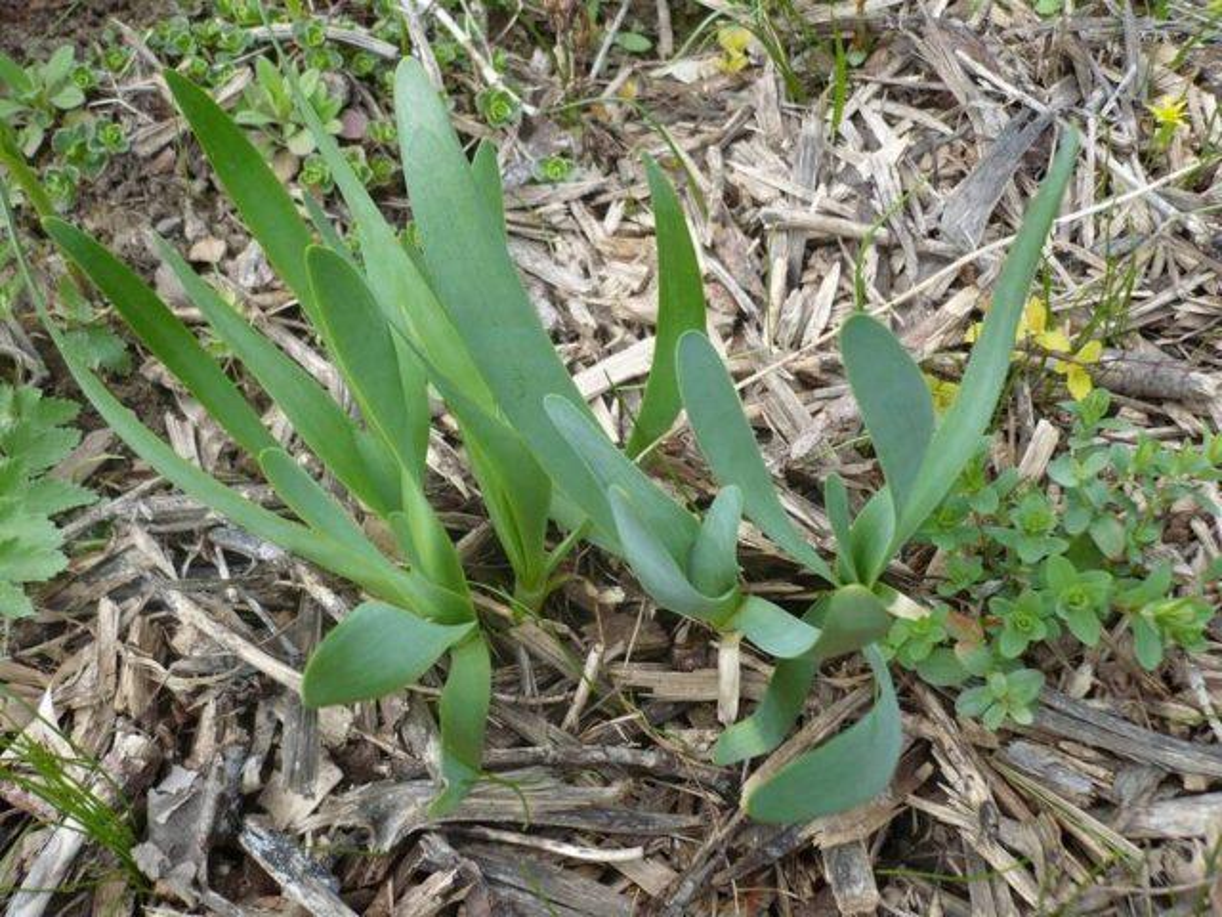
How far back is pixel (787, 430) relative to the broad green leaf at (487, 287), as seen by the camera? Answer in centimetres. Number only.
12.9
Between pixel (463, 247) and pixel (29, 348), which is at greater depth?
pixel (29, 348)
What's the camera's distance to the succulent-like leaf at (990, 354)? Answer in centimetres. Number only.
60.5
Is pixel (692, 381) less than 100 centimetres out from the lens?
yes
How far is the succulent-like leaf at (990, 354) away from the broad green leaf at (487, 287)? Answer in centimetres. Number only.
17.4
